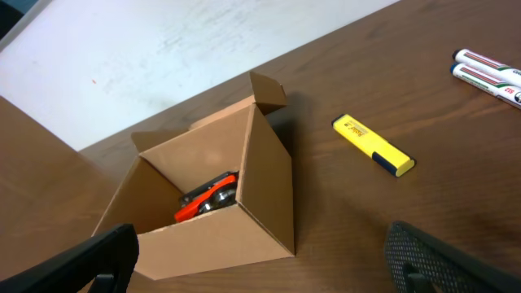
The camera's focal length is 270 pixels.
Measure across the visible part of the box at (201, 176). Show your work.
Physical span ≈ 21.6 cm
Edges: (116, 191), (290, 161)
Apparent span = √((290 - 116)² + (191 - 161)²) = 177 px
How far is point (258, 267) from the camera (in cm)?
26.6
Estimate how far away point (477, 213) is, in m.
0.20
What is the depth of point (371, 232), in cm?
23.2
